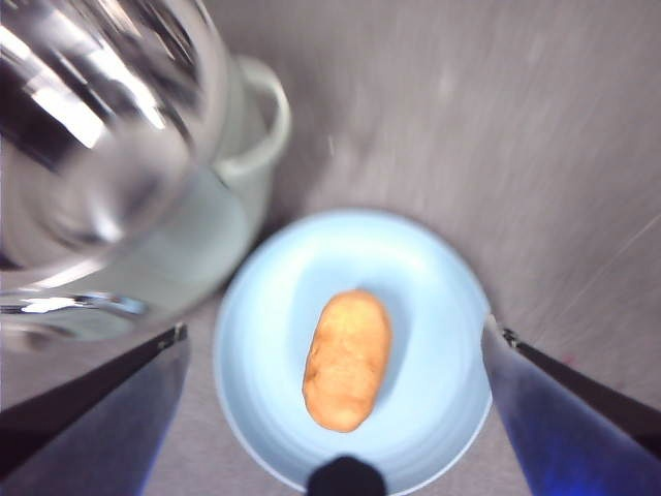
What is the depth value of the potato at 347,358, in cm? Leave out the unit.
29.8
Distance from camera: which is greater, the plate at 443,310 or the steamer at 207,238?
plate
How much is the distance from the lid at 93,146 to the plate at 443,310, in cm? Leave out the unit.
32.4
What's the distance from my viewpoint to point 11,159, in cm? Leave out the unit.
36.0
Let me know the depth of the lid at 93,146. I need it in cm. Leave out the unit.
40.3
How long would a straight line from the potato at 347,358 to the steamer at 207,238 be, in cm? Leave out the unit.
11.9
Compared with point 472,332, is point 381,143 farther from the camera?
yes
